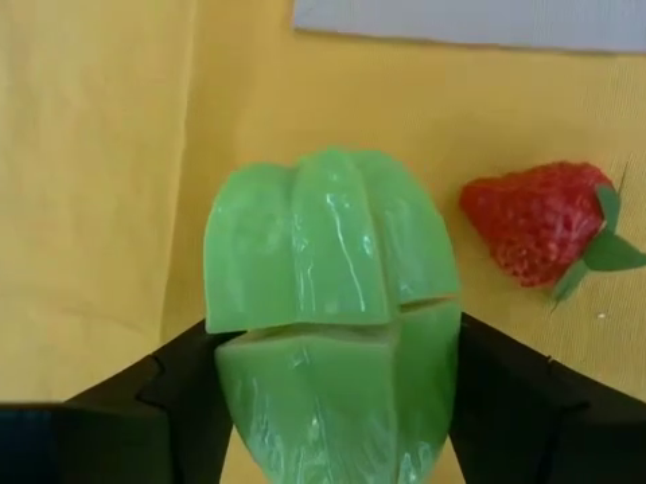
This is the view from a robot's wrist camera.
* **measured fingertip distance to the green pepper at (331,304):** 3 cm.
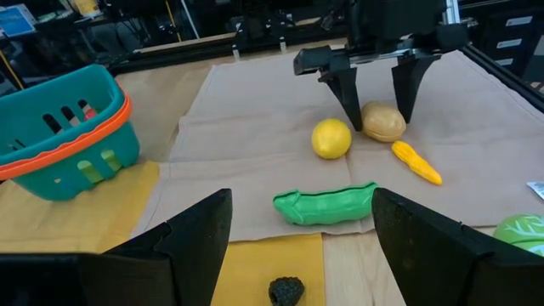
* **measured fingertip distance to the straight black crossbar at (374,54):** 26 cm.
